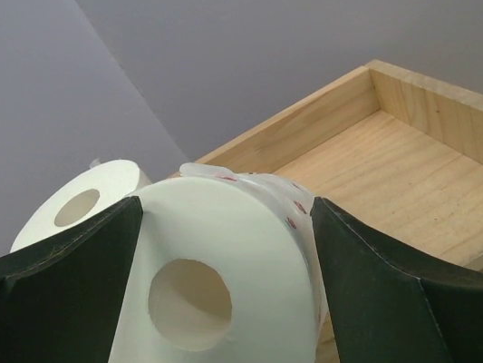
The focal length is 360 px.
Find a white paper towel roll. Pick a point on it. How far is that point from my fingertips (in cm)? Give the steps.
Where the fingertips would meet: pixel (225, 205), depth ~ 14.9 cm
White paper towel roll: pixel (98, 188), depth ~ 25.9 cm
Forward = object depth - fingertip depth = 25.9 - 14.9 = 11.0 cm
Right of the fingertips ~ -9.8 cm
Down from the fingertips ~ 0.2 cm
Straight-line distance = sqrt(forward**2 + right**2 + down**2) = sqrt(11.0**2 + (-9.8)**2 + 0.2**2) = 14.7 cm
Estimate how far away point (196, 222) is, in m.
0.138
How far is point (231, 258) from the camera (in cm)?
13.4
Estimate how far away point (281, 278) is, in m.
0.129
